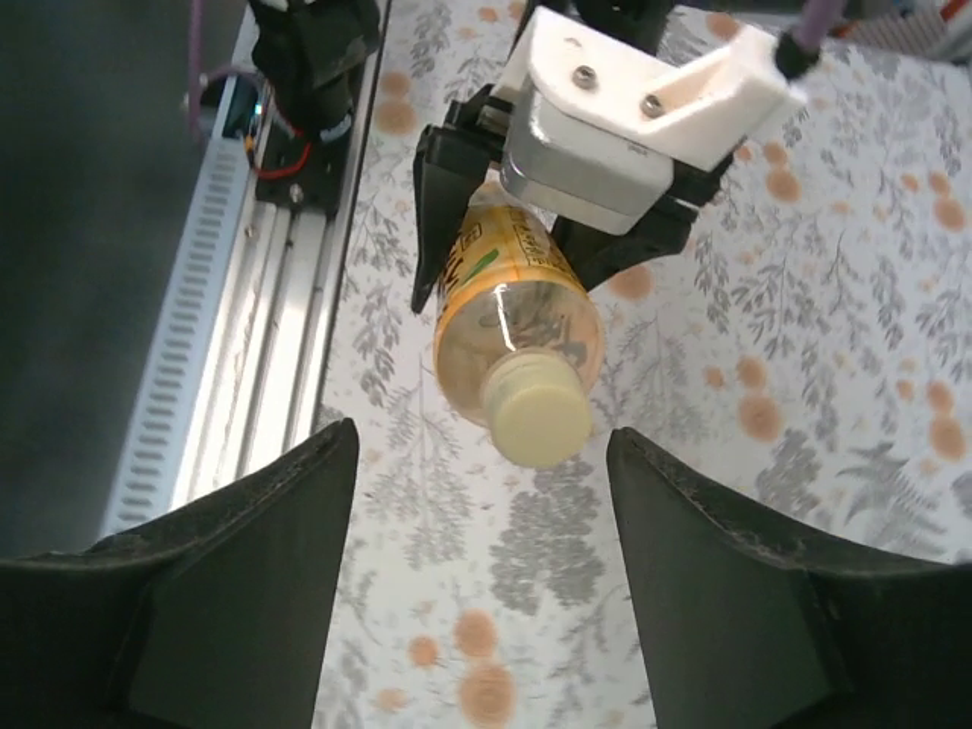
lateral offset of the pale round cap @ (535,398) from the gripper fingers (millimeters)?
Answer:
14 mm right
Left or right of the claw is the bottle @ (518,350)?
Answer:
right
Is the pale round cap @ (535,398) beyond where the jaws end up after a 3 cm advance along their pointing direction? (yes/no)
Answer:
no
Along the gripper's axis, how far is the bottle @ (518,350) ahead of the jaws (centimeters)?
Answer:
3.8 cm
